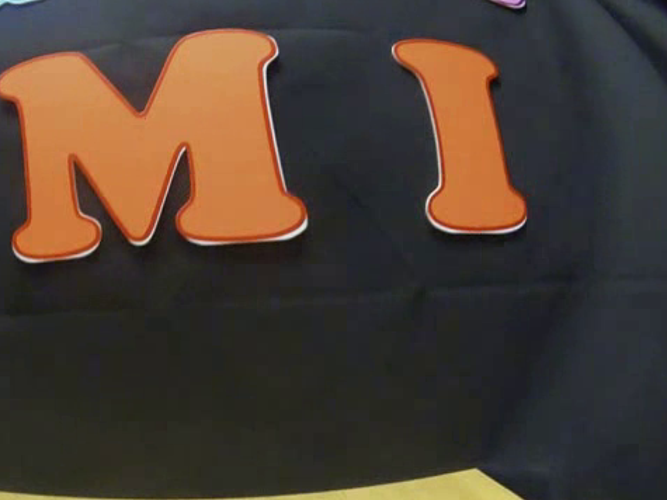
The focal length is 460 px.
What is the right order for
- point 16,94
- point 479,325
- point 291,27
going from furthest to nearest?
point 479,325
point 291,27
point 16,94

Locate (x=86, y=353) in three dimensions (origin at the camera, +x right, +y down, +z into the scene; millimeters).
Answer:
(-275, 131, 437)

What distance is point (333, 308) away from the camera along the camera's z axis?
50.2 centimetres

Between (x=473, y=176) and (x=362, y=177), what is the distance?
155 millimetres

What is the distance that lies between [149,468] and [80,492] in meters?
0.115

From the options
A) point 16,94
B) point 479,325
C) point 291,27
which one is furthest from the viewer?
point 479,325

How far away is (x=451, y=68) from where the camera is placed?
0.544 meters

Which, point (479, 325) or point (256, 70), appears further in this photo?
point (479, 325)

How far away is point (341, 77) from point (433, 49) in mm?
155

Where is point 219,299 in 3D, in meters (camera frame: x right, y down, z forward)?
(-0.123, 0.061, 0.472)

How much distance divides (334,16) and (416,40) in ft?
0.361

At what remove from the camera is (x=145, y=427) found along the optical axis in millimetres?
457

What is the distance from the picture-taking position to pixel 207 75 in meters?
0.468

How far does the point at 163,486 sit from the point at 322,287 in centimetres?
34.7

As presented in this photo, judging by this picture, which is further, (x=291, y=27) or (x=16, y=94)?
(x=291, y=27)

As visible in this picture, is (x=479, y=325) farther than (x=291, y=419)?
Yes

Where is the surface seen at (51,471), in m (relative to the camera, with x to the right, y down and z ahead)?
(-0.345, 0.327, 0.429)

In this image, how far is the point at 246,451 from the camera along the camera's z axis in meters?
0.488

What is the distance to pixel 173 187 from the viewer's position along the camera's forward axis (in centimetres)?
46.1

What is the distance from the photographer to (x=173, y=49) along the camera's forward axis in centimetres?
45.8

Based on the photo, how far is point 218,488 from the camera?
0.484 m

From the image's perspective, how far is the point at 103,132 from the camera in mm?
438

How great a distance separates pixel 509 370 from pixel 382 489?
0.259 meters
